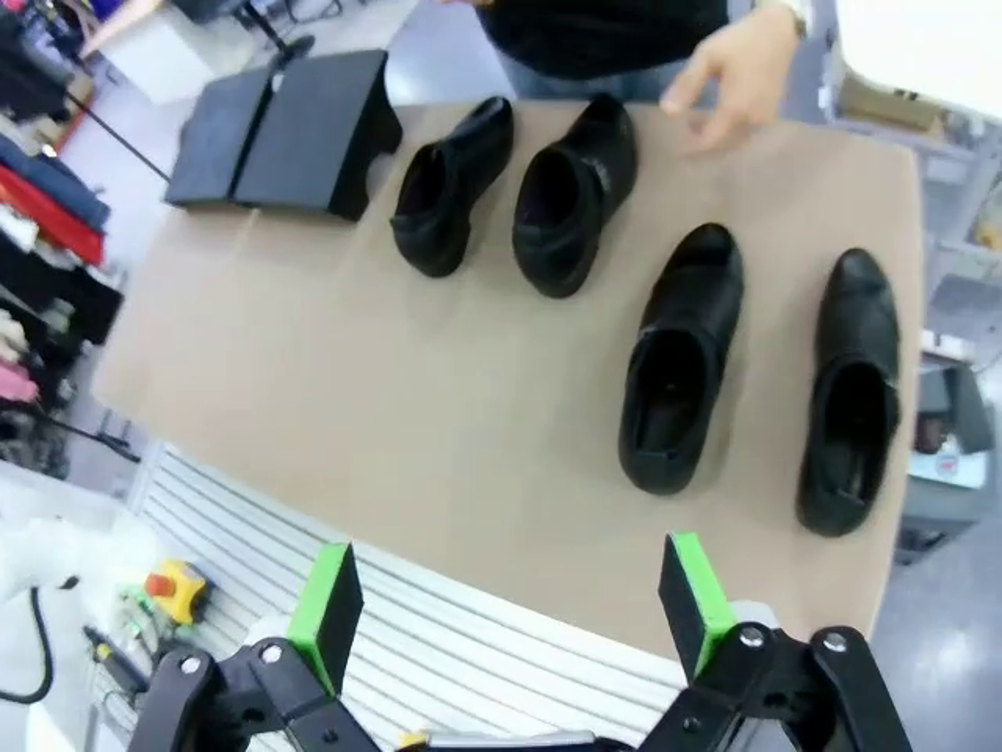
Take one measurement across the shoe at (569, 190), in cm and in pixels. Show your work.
True span ≈ 9.8 cm
Edge pixels: (528, 170), (613, 213)
Span in pixels = √((613 − 528)² + (213 − 170)²) = 95 px
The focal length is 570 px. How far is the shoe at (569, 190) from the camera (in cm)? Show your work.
Distance = focal length × true span ÷ span in pixels = 570 × 9.8 ÷ 95 = 58.8 cm
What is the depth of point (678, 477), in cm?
44.2
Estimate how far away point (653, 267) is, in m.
0.566
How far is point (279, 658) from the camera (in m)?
0.094
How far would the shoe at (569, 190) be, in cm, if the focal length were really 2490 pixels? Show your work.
Distance = focal length × true span ÷ span in pixels = 2490 × 9.8 ÷ 95 = 256.9 cm
